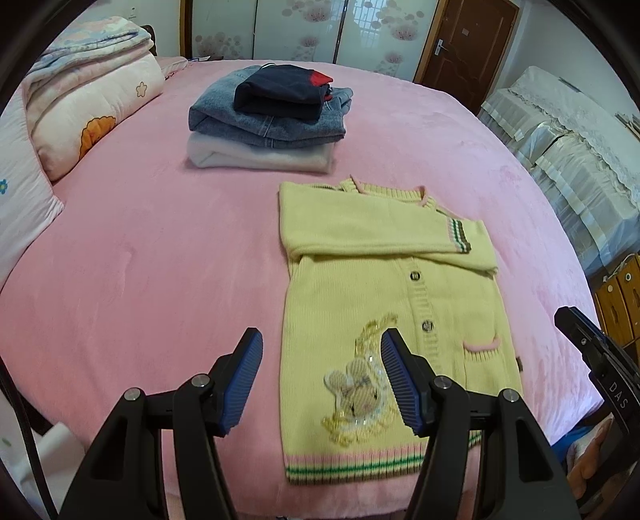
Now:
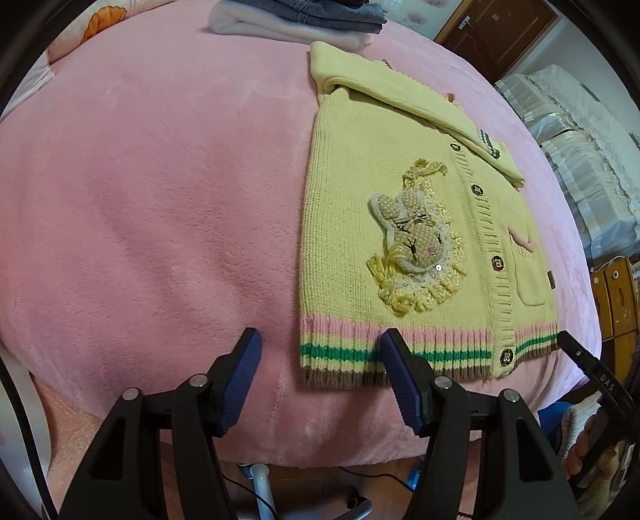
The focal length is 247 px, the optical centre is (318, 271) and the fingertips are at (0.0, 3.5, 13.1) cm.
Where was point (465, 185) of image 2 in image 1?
[416, 324]
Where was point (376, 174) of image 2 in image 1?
[331, 351]
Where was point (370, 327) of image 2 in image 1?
[325, 457]
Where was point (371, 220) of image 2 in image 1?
[326, 391]
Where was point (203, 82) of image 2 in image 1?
[195, 279]
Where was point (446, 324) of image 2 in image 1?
[380, 446]
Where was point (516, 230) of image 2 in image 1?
[474, 340]
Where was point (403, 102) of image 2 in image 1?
[363, 247]
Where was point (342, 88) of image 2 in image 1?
[306, 256]
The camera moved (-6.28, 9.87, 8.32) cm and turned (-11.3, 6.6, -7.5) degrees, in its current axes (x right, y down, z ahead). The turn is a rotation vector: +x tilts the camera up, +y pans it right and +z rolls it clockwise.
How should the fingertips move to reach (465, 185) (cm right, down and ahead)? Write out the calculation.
In image 1: (416, 324)
Lens distortion: too large to triangulate
Estimated depth ≈ 18.9 cm
Right of the camera ≈ 13.6 cm
Down from the camera ≈ -8.0 cm
From the fingertips = (right, down, depth) - fingertips = (13.6, -8.0, 18.9) - (0.0, 3.5, 13.1) = (13.6, -11.5, 5.8) cm
If I closed now, would that point be between the fingertips? no
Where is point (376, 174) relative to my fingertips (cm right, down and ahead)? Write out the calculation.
In image 1: (331, 351)
Lens distortion: too large to triangulate
Estimated depth ≈ 15.9 cm
Right of the camera ≈ 4.0 cm
Down from the camera ≈ -6.8 cm
From the fingertips = (right, down, depth) - fingertips = (4.0, -6.8, 15.9) - (0.0, 3.5, 13.1) = (4.0, -10.3, 2.8) cm
If I closed now, would that point be between the fingertips? no
